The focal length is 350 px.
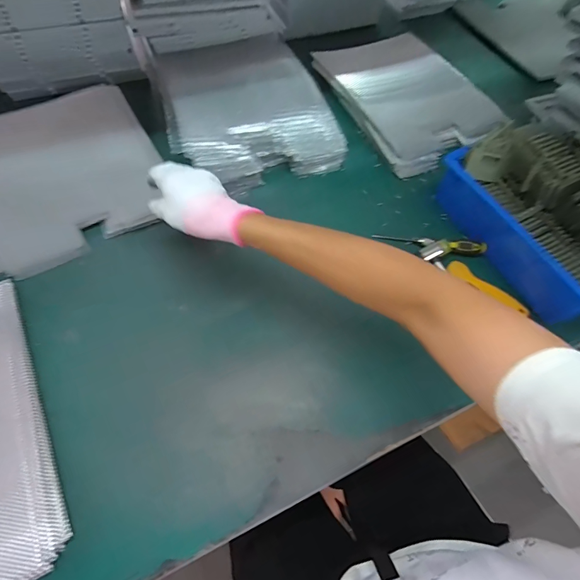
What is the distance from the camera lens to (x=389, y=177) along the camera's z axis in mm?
623

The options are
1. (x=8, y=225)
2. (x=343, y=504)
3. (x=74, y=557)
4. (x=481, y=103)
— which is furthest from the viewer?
(x=481, y=103)

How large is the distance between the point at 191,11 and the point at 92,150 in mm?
332

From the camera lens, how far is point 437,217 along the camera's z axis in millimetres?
585

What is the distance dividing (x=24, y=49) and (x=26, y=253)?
39.5cm

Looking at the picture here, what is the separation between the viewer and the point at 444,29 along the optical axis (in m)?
0.957

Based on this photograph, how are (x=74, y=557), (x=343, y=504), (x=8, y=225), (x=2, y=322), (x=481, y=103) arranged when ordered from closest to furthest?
1. (x=74, y=557)
2. (x=2, y=322)
3. (x=8, y=225)
4. (x=343, y=504)
5. (x=481, y=103)

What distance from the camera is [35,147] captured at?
55.1 cm

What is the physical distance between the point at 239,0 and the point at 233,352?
2.224ft

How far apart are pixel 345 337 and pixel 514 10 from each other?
1.040m

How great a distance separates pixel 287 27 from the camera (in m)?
0.791

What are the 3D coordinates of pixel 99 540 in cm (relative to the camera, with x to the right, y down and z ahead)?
(-21.3, 28.1, 39.2)

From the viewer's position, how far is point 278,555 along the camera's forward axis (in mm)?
455

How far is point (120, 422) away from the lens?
0.451 metres

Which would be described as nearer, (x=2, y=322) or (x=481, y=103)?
(x=2, y=322)

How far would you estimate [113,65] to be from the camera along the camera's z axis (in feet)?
2.247

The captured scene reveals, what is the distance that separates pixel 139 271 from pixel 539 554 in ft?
1.717

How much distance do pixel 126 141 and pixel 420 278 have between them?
526 mm

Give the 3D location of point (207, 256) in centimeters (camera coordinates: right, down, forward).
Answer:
(-12.7, -5.1, 53.9)

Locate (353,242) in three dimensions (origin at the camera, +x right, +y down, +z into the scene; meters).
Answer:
(0.062, -0.047, 0.344)

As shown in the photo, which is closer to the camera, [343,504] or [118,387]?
[118,387]

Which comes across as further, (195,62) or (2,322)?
(195,62)

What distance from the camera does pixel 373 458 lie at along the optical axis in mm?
411
